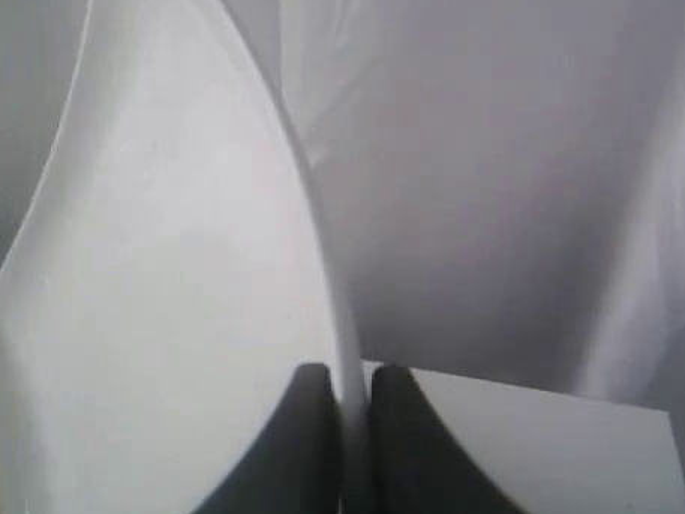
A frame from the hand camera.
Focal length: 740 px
Quick one: depth of the spot at (679, 81)?
[A] 42.1 cm [B] 80.1 cm
Answer: [A] 42.1 cm
Checking: how far is the spot at (311, 415) from my camera right now?
[A] 18.1 cm [B] 9.7 cm
Answer: [B] 9.7 cm
Now find how far the spot at (393, 194) is from the spot at (426, 489).
[A] 28.1 cm [B] 12.5 cm [C] 18.8 cm [D] 42.1 cm
Answer: [D] 42.1 cm
Can you tell if the spot at (393, 194) is more than 110 cm away from the camera?
[A] Yes [B] No
Answer: [B] No
